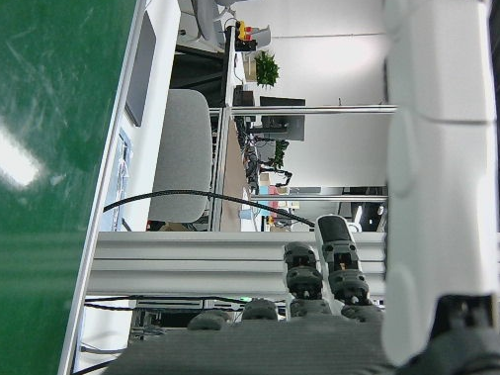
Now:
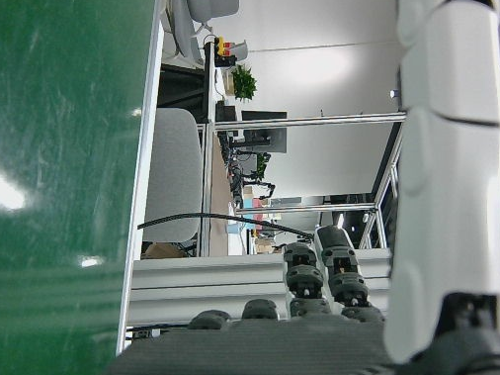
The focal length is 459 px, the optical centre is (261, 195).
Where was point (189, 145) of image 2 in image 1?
[199, 127]
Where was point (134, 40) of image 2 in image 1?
[111, 9]
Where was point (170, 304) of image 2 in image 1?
[145, 275]
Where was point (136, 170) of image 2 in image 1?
[107, 139]
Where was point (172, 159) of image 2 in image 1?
[182, 140]
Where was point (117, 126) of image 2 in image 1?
[82, 92]
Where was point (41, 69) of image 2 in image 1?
out of view
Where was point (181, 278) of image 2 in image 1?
[157, 251]
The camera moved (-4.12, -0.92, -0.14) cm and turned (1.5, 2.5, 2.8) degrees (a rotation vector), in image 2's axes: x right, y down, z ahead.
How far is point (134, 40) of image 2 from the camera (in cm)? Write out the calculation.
Match in image 1: (111, 9)
Lens distortion: small
Without the rotation = (111, 9) rotated by (-1.5, -2.5, -2.8) degrees = (81, 28)
Shift in x = 81 - 134 = -53 px
Pixels from centre = 81 - 261 = -180 px
Depth = (focal length * move right - pixels from centre * move ahead) / shift = (459 * (-4.12) - (-180) * (-0.14)) / (-53) = (-1891.08 - 25.2) / (-53) = -1916.28 / (-53) = 36.2 cm
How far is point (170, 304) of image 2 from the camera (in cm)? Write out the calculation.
Match in image 1: (145, 275)
Lens distortion: small
Without the rotation = (145, 275) rotated by (-1.5, -2.5, -2.8) degrees = (127, 295)
Shift in x = 127 - 170 = -43 px
Pixels from centre = 127 - 261 = -134 px
Depth = (focal length * move right - pixels from centre * move ahead) / shift = (459 * (-4.12) - (-134) * (-0.14)) / (-43) = (-1891.08 - 18.76) / (-43) = -1909.84 / (-43) = 44.4 cm
